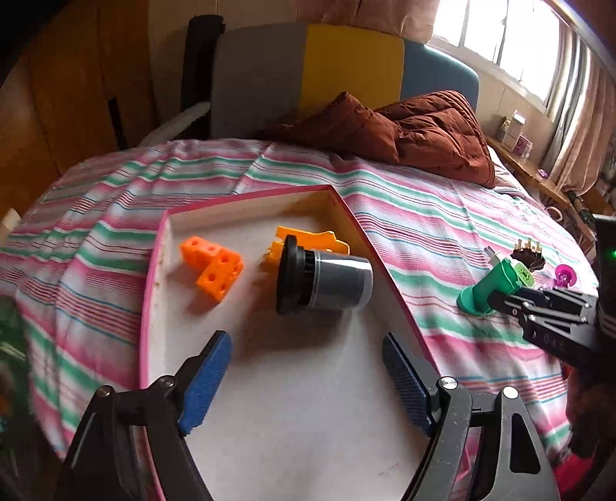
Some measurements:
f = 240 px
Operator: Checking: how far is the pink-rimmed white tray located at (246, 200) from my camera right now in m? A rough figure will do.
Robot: about 0.24 m
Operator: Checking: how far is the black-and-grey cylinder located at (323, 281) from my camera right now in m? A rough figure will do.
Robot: about 0.16 m
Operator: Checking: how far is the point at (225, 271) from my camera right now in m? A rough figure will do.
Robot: about 0.18 m
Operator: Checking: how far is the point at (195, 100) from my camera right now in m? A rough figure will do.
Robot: about 0.77 m
